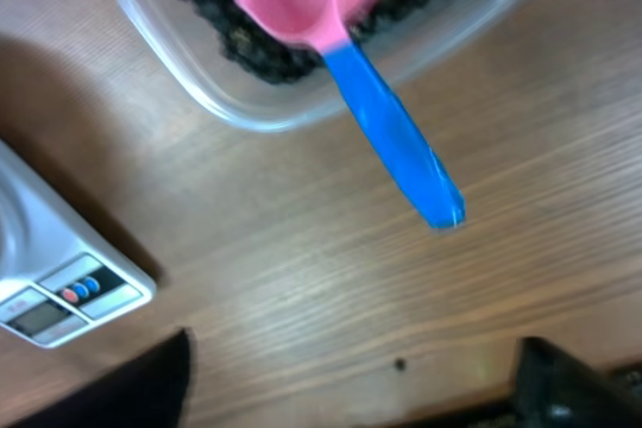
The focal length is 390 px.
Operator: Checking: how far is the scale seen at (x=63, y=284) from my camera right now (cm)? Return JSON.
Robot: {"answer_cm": 30.5}
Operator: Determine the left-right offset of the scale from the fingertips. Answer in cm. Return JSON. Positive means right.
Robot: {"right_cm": -23.8}
